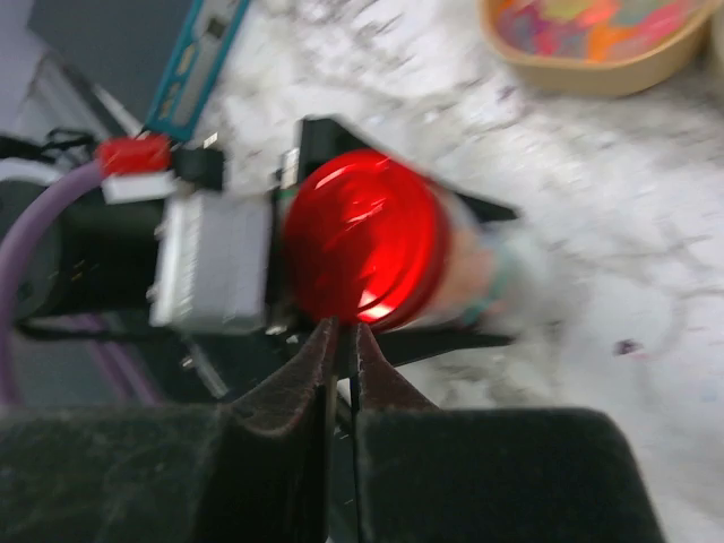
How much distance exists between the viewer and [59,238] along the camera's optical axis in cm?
16.7

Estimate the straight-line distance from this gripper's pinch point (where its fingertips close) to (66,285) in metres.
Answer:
0.11

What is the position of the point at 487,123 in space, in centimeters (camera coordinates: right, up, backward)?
(7.1, 8.8, -25.7)

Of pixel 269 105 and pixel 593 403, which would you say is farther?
pixel 269 105

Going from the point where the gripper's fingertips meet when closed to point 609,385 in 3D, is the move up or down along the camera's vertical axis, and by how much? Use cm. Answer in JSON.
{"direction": "down", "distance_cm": 3.5}

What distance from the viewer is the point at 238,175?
1.197 feet

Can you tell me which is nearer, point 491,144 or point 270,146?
point 491,144

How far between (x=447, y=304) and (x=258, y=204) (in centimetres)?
7.8

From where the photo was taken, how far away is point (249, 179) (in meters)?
0.36

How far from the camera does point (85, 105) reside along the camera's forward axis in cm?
50.6

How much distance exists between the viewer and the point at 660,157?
21.2 centimetres

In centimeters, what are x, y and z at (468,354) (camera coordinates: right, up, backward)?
(6.0, -4.6, -25.7)

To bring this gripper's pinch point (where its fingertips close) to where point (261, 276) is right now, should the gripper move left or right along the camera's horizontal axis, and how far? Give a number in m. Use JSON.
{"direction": "left", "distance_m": 0.027}

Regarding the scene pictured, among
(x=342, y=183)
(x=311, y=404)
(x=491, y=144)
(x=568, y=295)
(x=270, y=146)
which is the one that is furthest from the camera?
(x=270, y=146)

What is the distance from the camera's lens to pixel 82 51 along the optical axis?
16.67 inches

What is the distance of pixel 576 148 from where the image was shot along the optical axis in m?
0.23

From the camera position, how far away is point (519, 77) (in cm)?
24.9

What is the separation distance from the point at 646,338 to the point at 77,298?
0.833 ft

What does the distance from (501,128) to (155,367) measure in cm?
35.3

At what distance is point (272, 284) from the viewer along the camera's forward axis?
18.1cm

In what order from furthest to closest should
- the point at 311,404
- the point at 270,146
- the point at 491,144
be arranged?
1. the point at 270,146
2. the point at 491,144
3. the point at 311,404

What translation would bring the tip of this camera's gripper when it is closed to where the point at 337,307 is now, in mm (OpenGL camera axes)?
(-4, 8, -9)

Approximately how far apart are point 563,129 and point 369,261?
0.500 ft

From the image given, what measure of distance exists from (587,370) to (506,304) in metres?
0.05

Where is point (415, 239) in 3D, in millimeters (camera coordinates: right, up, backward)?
(16, 11, -143)

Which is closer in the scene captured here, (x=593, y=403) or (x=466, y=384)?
(x=593, y=403)

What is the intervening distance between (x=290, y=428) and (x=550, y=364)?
7.84 inches
